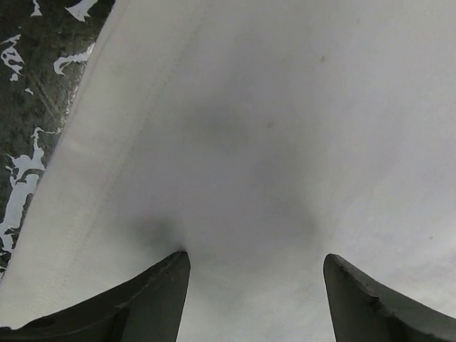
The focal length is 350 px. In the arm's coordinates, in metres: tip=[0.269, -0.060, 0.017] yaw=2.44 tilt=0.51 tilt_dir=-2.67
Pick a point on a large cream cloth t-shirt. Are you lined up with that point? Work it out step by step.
Large cream cloth t-shirt: at (258, 135)
Going straight down, the gripper lands at: (249, 254)
Offset right in the image: about 0.003 m
Offset up in the image: about 0.052 m
Image right, in the arm's axes = (cos(yaw), sin(yaw)) = (cos(2.44), sin(2.44)) = (-0.764, 0.645)
Image up, in the arm's axes = (-sin(yaw), cos(yaw)) = (-0.645, -0.764)
Move = offset right * image right + offset up * image up = 0.003 * (-0.764, 0.645) + 0.052 * (-0.645, -0.764) = (-0.036, -0.038) m
Target = tip + move = (0.269, -0.060) + (-0.036, -0.038) = (0.233, -0.098) m
Length of the move = sqrt((-0.036)^2 + (-0.038)^2) = 0.052 m
Lined up (within 0.02 m)? 0.052 >= 0.02, so no
